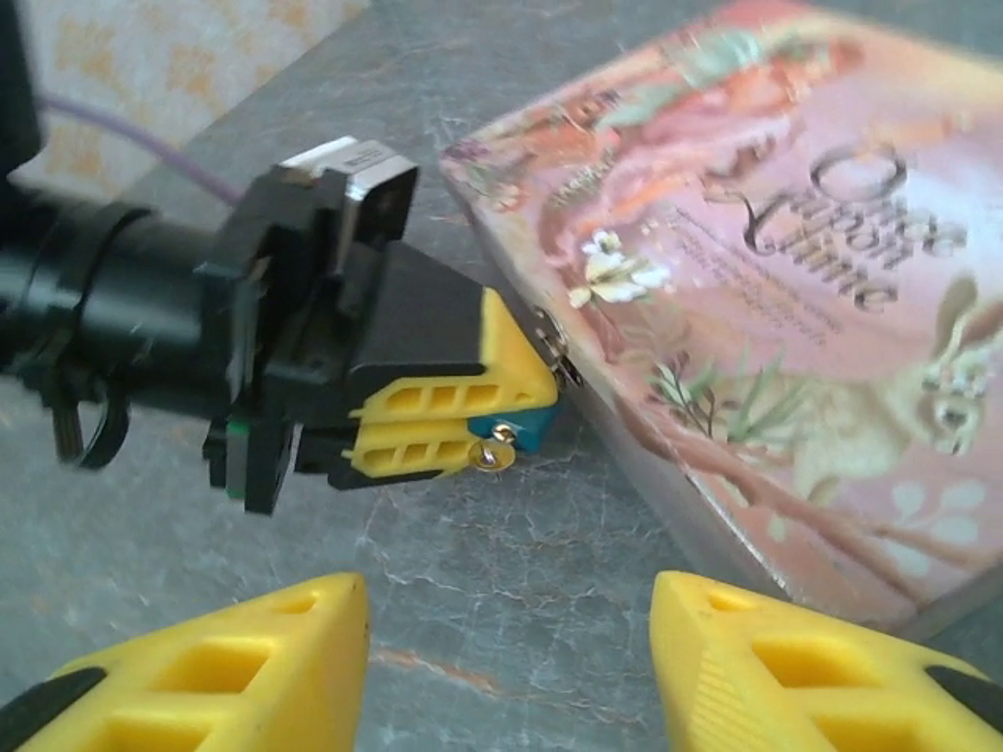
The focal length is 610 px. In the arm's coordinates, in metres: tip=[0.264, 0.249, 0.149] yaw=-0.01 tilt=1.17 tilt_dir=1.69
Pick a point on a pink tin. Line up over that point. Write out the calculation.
Pink tin: at (753, 361)
Where the gripper would land: (631, 746)
Offset right in the image ≈ 0.054 m
Offset up in the image ≈ 0.077 m
Image right, in the arm's axes = (cos(yaw), sin(yaw)) = (cos(-0.01), sin(-0.01)) = (1.000, -0.010)
Image up, in the arm's axes = (-sin(yaw), cos(yaw)) = (0.010, 1.000)
Move = offset right * image right + offset up * image up = 0.054 * (1.000, -0.010) + 0.077 * (0.010, 1.000) = (0.055, 0.076) m
Target = tip + move = (0.264, 0.249) + (0.055, 0.076) = (0.319, 0.325) m
Length of the move = sqrt(0.055^2 + 0.076^2) = 0.094 m
Lined up before the move (within 0.02 m)? 0.094 >= 0.02, so no
